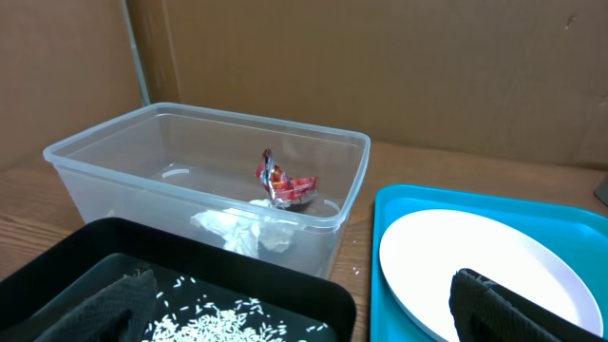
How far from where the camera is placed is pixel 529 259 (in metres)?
0.323

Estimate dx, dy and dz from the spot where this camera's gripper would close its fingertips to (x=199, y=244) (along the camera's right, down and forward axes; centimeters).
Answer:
(-9.5, 3.3, 18.4)

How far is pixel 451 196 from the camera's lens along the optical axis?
42.9 centimetres

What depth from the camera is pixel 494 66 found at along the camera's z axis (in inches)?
19.63

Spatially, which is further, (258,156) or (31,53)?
(31,53)

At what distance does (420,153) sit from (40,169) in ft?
2.049

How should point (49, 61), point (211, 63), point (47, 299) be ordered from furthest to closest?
point (211, 63), point (49, 61), point (47, 299)

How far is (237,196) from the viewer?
0.426 meters

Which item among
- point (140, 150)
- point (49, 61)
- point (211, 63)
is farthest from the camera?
point (211, 63)

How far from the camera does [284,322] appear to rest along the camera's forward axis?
0.264m

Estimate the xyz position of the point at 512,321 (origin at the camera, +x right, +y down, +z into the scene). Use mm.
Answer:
(47, 34, 69)

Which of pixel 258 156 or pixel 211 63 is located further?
pixel 211 63

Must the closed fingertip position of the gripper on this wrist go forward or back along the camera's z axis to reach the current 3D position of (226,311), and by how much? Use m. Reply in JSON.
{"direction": "forward", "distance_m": 0.175}

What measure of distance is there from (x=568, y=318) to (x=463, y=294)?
0.885ft

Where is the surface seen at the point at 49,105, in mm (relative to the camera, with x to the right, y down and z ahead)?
(-440, -113, 526)

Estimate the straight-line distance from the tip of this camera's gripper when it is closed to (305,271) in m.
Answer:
0.194

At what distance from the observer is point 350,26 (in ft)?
1.743

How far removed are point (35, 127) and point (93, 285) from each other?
380mm

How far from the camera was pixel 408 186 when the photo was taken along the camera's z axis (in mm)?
435

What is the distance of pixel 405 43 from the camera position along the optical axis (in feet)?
1.699

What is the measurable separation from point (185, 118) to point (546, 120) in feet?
1.915

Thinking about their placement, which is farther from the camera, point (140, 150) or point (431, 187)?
point (431, 187)

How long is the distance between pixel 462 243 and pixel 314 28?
42.5 cm

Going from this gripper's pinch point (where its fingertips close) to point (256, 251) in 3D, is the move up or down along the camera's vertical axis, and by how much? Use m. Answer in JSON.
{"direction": "down", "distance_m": 0.040}

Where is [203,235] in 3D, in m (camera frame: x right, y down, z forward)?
(-0.097, 0.061, 0.295)

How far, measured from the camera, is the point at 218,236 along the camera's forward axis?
0.951ft

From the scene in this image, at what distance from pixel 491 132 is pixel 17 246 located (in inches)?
27.39
